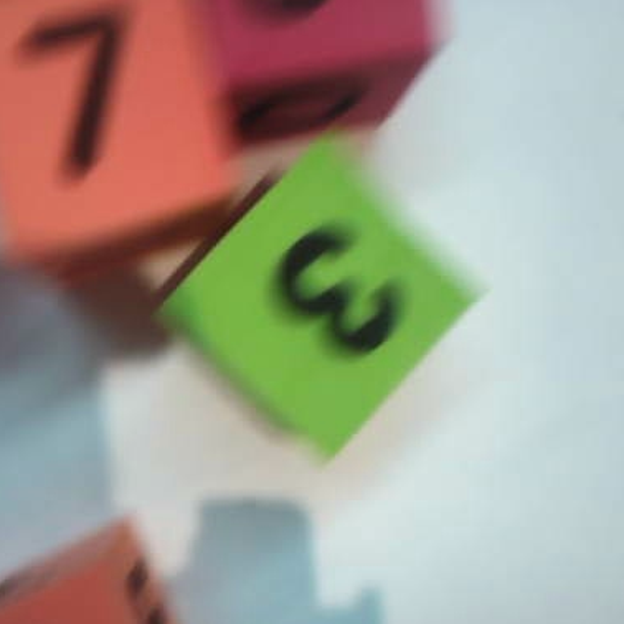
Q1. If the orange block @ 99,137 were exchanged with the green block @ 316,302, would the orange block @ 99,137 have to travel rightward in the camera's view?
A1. yes

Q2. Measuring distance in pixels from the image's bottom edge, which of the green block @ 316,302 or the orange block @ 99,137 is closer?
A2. the green block

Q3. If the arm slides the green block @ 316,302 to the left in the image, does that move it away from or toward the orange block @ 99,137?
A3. toward

